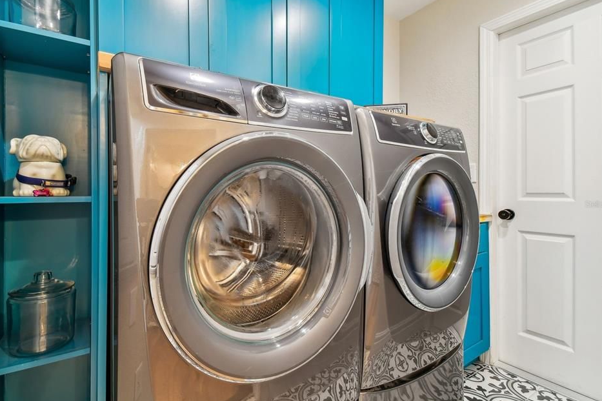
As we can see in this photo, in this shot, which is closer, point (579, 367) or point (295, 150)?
point (295, 150)

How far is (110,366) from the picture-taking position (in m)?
0.86

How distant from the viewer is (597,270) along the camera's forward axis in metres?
1.58

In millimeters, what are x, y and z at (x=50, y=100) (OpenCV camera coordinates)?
(-868, -346, 1038)

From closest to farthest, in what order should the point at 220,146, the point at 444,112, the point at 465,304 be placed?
the point at 220,146
the point at 465,304
the point at 444,112

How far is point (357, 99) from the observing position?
63.6 inches

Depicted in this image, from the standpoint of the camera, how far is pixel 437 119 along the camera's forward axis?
87.2 inches

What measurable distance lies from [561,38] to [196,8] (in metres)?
1.87

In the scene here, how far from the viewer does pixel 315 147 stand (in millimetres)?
722

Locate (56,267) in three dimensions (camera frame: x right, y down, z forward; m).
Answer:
(-0.84, 0.23, 1.03)

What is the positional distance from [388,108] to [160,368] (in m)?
1.48

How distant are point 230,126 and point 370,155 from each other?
426 millimetres

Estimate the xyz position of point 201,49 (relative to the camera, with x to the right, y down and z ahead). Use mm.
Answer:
(-378, -573, 1160)

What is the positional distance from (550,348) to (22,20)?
8.86 feet

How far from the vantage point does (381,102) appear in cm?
169

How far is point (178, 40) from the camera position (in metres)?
1.11

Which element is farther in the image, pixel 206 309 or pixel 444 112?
pixel 444 112

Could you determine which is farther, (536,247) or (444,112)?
(444,112)

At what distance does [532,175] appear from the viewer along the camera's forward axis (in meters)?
1.79

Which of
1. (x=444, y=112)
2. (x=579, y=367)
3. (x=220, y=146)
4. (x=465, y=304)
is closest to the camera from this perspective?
(x=220, y=146)

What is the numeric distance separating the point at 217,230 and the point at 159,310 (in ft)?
0.88

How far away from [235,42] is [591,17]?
5.84 ft

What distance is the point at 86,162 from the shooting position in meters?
1.08
